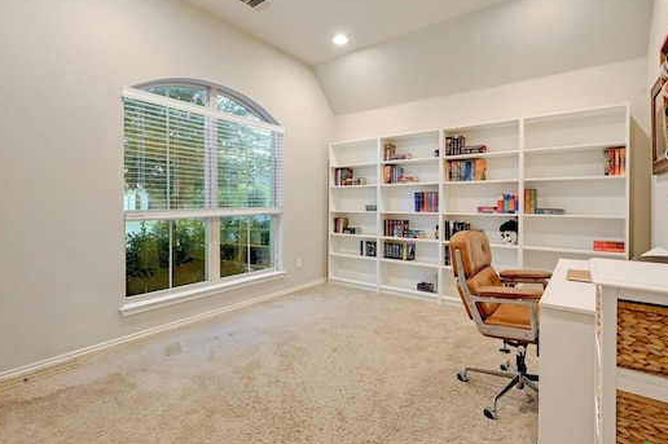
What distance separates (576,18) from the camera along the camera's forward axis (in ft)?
9.69

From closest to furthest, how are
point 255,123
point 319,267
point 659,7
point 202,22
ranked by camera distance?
point 659,7, point 202,22, point 255,123, point 319,267

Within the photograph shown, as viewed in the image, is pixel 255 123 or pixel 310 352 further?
pixel 255 123

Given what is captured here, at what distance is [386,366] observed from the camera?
2.43 m

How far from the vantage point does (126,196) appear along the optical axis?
113 inches

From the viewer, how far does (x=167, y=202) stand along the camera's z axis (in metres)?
3.15

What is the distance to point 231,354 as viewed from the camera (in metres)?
2.63

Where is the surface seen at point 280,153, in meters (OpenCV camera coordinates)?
(-0.66, -0.85, 4.16)

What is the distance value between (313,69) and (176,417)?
13.5ft

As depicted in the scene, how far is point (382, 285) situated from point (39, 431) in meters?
3.41

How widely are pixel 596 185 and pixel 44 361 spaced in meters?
4.75

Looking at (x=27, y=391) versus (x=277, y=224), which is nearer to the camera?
(x=27, y=391)

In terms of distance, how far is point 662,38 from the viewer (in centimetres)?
237

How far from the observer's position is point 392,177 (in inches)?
172

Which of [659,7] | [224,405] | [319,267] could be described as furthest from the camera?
[319,267]

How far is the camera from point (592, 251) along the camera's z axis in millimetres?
3172

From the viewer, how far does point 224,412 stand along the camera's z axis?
1.92 meters

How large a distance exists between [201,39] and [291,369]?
10.1ft

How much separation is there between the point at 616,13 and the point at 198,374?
4329mm

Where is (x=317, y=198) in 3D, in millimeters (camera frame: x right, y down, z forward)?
(-222, -332, 4709)

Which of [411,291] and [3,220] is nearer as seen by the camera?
[3,220]

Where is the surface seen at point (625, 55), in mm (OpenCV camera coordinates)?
(2644, -1517, 3017)

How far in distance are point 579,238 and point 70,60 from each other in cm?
463
